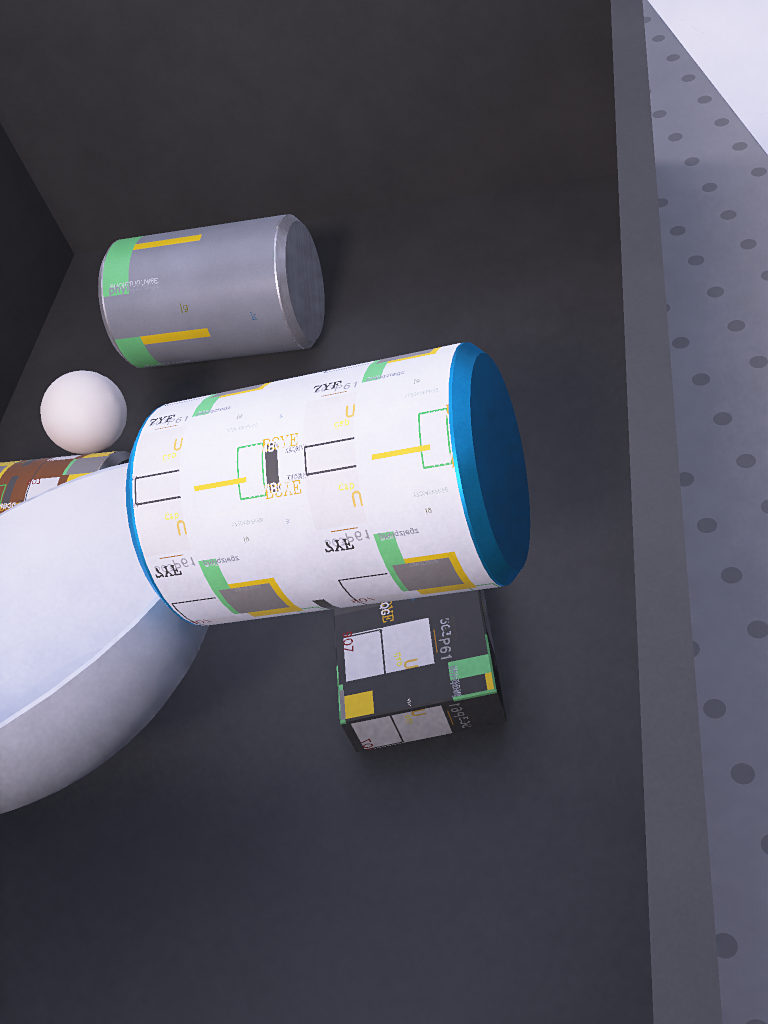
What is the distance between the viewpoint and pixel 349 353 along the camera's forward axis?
2.076 feet

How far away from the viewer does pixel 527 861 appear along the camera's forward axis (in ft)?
1.380

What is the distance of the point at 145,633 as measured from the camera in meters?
0.356

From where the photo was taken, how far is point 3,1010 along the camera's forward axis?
17.11 inches

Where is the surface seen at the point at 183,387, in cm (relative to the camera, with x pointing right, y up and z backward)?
(-11.6, 7.2, -65.0)

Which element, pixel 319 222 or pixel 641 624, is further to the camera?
pixel 319 222

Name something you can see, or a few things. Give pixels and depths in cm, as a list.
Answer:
- can (213, 292): 59.9 cm
- box (416, 669): 45.6 cm

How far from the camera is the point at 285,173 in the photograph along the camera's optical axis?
2.305ft

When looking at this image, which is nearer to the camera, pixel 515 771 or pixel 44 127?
pixel 515 771

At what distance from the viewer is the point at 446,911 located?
1.366ft

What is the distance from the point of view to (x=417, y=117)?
26.08 inches

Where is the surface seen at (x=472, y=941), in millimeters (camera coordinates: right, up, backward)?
(32, -156, -407)

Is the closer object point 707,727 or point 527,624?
point 707,727

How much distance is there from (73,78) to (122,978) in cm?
50.4

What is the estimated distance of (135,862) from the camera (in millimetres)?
461

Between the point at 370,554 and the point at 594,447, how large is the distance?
0.252 metres

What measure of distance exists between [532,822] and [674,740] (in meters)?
0.239
